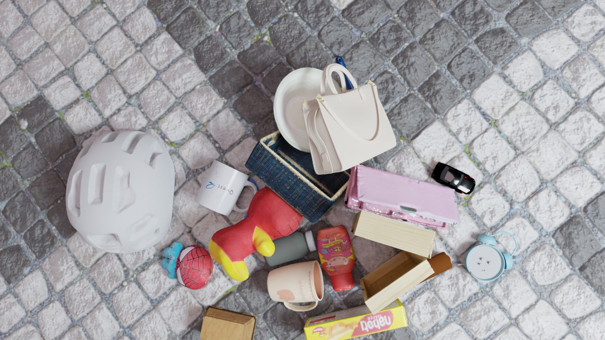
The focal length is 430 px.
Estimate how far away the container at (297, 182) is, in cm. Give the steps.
Edge pixels: (260, 139), (336, 201)
True size ≈ 20.1 cm
Size in the image = √((336 - 260)² + (201 - 139)²) = 98 px
Depth = focal length × true size / size in the image = 430 × 20.1 / 98 = 88.2 cm
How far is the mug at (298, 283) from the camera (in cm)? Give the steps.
Edge pixels: (267, 285), (323, 285)
True size ≈ 12.0 cm
Size in the image = 323 - 267 = 56 px
Depth = focal length × true size / size in the image = 430 × 12.0 / 56 = 92.1 cm
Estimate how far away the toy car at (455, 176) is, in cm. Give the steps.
Edge pixels: (433, 169), (474, 189)
True size ≈ 9.5 cm
Size in the image = √((474 - 433)² + (189 - 169)²) = 46 px
Depth = focal length × true size / size in the image = 430 × 9.5 / 46 = 88.8 cm
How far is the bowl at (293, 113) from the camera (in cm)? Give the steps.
Edge pixels: (308, 67), (294, 148)
True size ≈ 17.2 cm
Size in the image = √((308 - 294)² + (148 - 67)²) = 82 px
Depth = focal length × true size / size in the image = 430 × 17.2 / 82 = 90.2 cm
